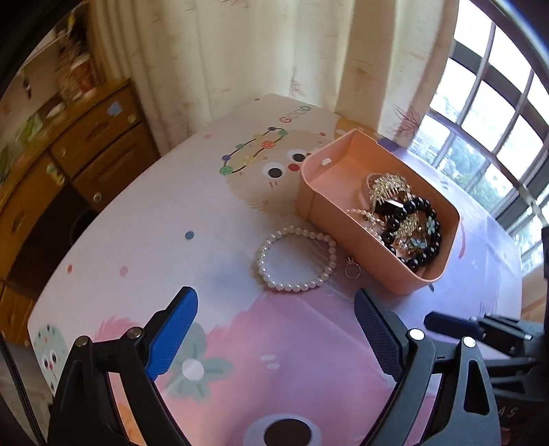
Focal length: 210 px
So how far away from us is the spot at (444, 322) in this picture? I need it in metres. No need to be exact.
0.12 m
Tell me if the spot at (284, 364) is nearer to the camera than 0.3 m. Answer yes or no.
yes
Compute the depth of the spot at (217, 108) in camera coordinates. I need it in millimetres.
358 mm
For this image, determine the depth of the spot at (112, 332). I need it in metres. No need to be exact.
0.15 m
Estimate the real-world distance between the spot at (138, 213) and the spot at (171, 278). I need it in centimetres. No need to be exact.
11 cm
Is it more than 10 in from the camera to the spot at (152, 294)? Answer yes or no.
no
